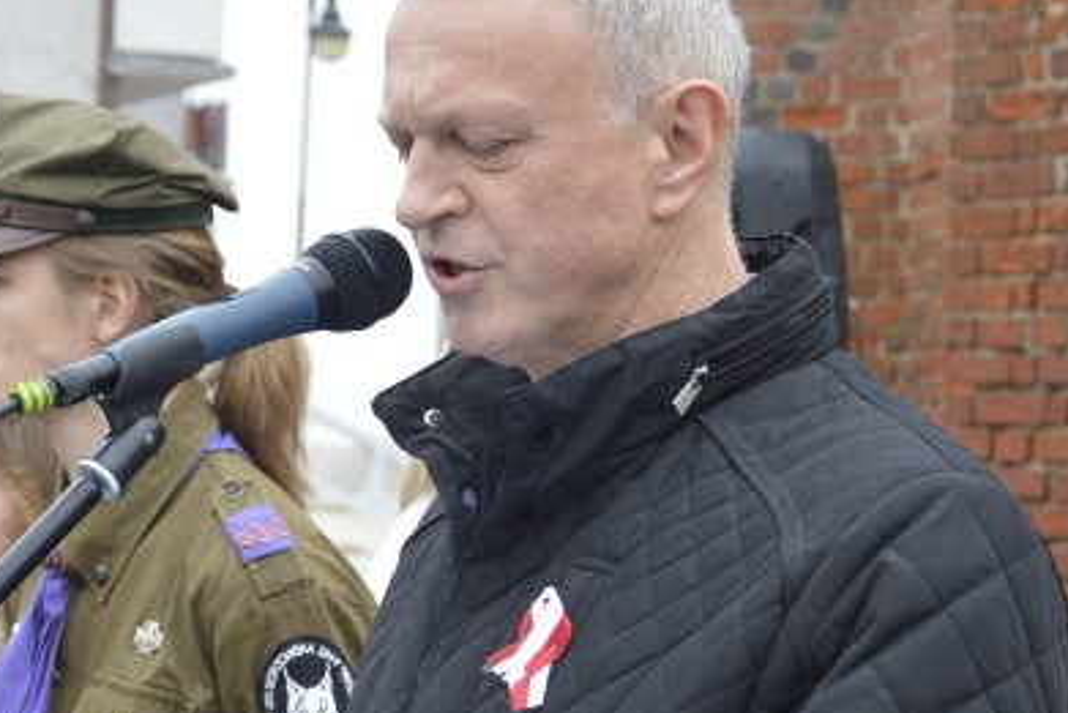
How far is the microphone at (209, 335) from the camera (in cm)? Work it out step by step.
Opposite edges: (25, 416), (396, 236)
Actual size across the view ≈ 35.1 cm
Apparent size = √((396 - 25)² + (416 - 236)²) = 412 px
Focal length ≈ 3000 px
Depth = focal length · actual size / apparent size = 3000 · 35.1 / 412 = 255.6 cm
